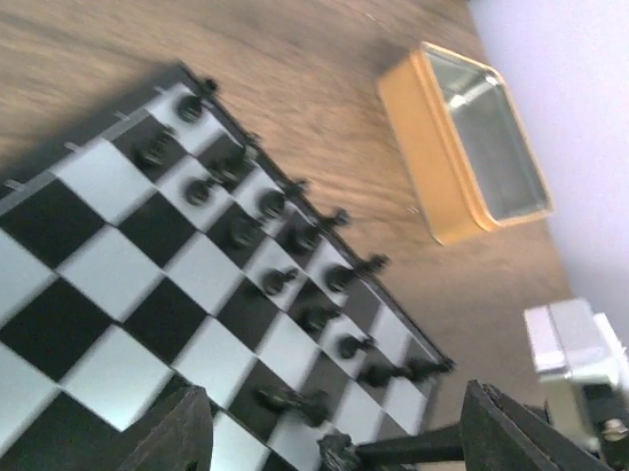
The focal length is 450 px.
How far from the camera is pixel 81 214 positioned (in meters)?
0.202

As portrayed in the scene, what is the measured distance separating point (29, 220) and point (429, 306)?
0.970 feet

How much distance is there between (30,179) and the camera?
0.634 ft

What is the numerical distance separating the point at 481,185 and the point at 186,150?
383 millimetres

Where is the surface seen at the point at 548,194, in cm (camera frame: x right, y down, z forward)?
(27.0, -4.8, 50.5)

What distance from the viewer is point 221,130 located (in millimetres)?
272

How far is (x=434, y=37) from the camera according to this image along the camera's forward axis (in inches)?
23.20

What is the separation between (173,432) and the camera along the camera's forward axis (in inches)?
2.98

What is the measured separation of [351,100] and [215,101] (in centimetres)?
16.4

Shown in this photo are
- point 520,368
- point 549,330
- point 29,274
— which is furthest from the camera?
point 520,368

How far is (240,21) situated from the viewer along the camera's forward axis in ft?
1.123

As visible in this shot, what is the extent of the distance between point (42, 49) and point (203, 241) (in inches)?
4.94

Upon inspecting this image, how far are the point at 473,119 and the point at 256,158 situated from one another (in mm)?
375

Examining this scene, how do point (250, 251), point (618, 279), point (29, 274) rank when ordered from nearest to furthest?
1. point (29, 274)
2. point (250, 251)
3. point (618, 279)

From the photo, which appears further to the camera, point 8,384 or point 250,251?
point 250,251

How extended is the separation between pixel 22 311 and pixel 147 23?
0.194 m

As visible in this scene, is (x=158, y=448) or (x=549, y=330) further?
(x=549, y=330)

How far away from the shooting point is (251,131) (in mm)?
311

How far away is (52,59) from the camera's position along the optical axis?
0.774ft

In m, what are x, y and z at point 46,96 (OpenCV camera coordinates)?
(-0.132, -0.068, 0.227)

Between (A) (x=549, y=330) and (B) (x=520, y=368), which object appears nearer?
(A) (x=549, y=330)

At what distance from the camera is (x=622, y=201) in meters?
0.612

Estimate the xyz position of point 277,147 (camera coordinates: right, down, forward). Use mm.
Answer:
(-26, -63, 323)
